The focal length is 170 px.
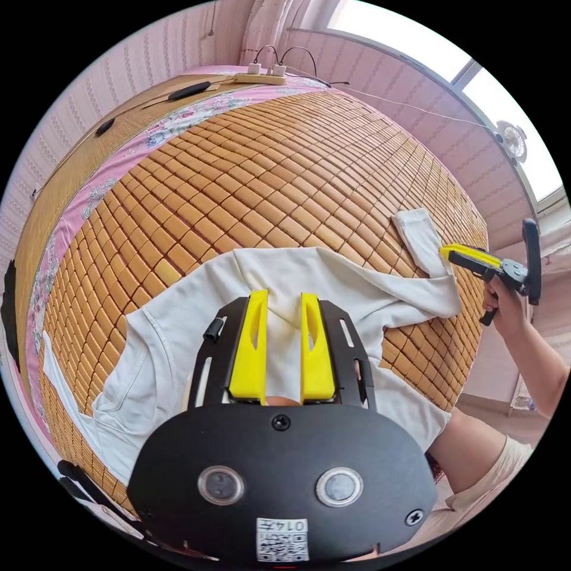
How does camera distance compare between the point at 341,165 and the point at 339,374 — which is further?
the point at 341,165

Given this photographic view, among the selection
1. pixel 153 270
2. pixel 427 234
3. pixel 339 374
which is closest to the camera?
pixel 339 374

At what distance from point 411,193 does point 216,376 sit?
45.9 cm

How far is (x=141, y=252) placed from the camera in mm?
174

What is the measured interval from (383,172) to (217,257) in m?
0.374

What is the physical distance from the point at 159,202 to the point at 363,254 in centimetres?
31.6

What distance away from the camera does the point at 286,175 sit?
0.751ft

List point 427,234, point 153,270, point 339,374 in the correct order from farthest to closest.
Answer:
point 427,234
point 153,270
point 339,374

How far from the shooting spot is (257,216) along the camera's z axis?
0.207m

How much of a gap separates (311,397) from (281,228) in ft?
0.639

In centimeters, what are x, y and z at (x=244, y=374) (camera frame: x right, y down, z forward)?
(-1.9, 3.6, 6.7)

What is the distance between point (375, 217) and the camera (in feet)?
0.783

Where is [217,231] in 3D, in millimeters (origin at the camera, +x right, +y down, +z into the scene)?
(-88, -75, 195)

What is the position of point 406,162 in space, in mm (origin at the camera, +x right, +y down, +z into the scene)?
(337, -365, 315)

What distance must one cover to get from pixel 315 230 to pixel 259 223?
7.5 centimetres

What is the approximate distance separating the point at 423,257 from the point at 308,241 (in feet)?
0.690

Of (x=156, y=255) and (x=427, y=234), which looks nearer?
(x=156, y=255)

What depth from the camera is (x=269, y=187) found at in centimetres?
22.0

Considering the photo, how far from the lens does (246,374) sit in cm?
6.7

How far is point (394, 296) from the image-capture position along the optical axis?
0.200m

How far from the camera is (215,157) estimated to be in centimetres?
22.0

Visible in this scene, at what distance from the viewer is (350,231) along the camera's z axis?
0.734 ft

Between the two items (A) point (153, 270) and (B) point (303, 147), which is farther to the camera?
(B) point (303, 147)
